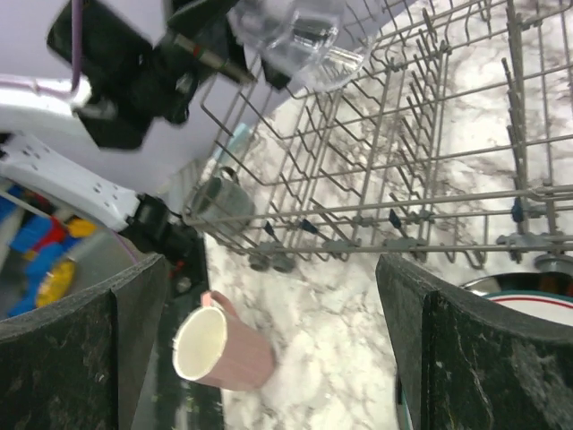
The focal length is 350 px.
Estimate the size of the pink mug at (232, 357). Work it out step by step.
Physical size ≈ 13.0 cm
Edge pixels: (183, 322), (266, 381)
Apparent size = √((266 − 183)² + (381 − 322)²) = 102 px
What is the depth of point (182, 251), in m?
0.673
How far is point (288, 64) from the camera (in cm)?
29.5
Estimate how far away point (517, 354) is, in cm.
6.0
